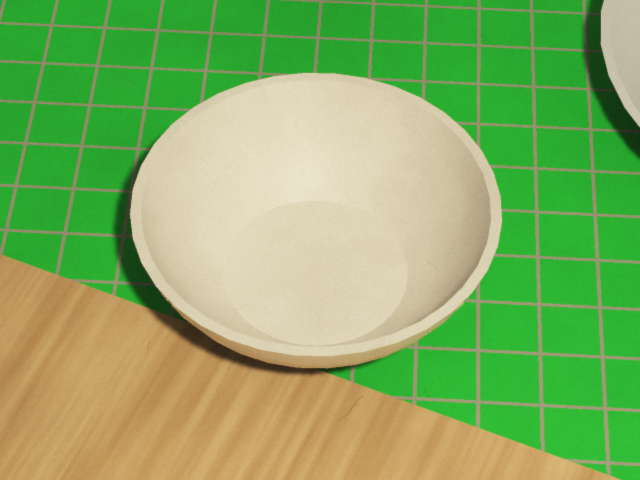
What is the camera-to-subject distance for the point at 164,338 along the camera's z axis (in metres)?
0.505

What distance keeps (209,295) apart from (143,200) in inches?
1.33

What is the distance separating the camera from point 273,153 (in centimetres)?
53.1

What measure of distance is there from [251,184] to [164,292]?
0.067 meters

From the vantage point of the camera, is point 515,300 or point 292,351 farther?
point 515,300

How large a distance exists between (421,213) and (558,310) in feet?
0.161

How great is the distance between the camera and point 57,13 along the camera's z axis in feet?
1.937

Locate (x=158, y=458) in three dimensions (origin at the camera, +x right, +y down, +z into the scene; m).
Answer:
(-0.044, 0.059, 0.480)

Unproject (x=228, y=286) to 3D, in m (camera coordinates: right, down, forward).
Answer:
(-0.026, 0.013, 0.512)

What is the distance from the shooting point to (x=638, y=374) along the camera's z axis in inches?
19.67

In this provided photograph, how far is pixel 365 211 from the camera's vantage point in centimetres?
53.1

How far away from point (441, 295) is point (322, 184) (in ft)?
0.193

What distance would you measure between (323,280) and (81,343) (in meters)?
0.072

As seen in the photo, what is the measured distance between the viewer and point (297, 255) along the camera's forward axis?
0.520 m

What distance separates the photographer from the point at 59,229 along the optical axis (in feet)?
1.743

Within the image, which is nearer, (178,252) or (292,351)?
(292,351)

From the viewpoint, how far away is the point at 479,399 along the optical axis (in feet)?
1.620

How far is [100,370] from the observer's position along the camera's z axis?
0.498m

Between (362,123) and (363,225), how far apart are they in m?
0.030

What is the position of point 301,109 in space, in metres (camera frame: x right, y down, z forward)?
(-0.006, -0.039, 0.529)
